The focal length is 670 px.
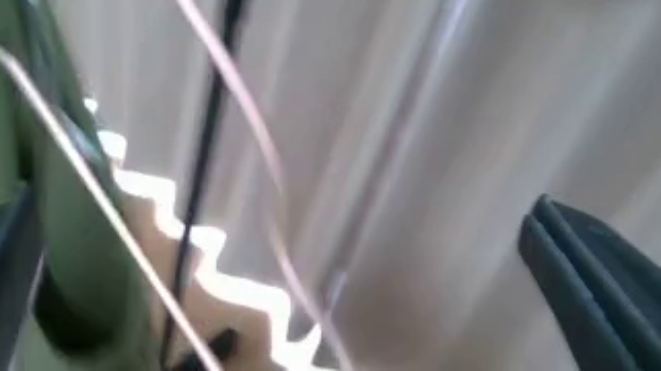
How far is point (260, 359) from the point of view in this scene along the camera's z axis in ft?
3.865

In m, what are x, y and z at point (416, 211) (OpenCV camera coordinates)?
(0.107, 0.035, 0.875)

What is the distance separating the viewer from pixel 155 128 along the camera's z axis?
1133 mm

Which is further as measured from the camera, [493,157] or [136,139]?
[136,139]

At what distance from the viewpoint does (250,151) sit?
1.033m

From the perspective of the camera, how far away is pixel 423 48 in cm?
76.2

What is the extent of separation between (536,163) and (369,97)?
0.684 ft

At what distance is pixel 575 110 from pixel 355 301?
1.499 feet

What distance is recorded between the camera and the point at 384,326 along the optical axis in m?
1.011

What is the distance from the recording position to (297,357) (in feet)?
3.936

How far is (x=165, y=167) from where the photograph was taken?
3.849 feet

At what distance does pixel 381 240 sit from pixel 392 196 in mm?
78

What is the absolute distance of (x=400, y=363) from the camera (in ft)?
3.373

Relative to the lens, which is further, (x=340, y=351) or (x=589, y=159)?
(x=340, y=351)

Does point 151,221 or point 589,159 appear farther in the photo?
point 151,221

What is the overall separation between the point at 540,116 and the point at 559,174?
0.066 meters

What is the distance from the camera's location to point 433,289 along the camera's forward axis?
3.012 feet

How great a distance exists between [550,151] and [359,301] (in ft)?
1.306

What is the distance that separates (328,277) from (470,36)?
45.5cm

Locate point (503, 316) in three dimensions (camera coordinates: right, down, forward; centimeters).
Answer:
(21.6, 16.7, 86.8)

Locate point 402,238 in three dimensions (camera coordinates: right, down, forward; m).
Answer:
(0.094, 0.072, 0.911)
